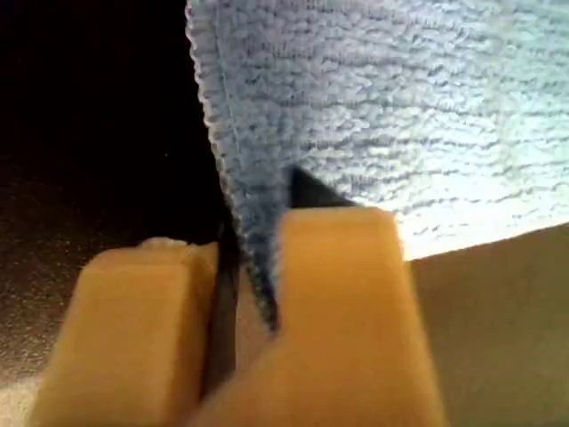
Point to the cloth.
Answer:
(373,98)

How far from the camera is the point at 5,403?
0.607 feet
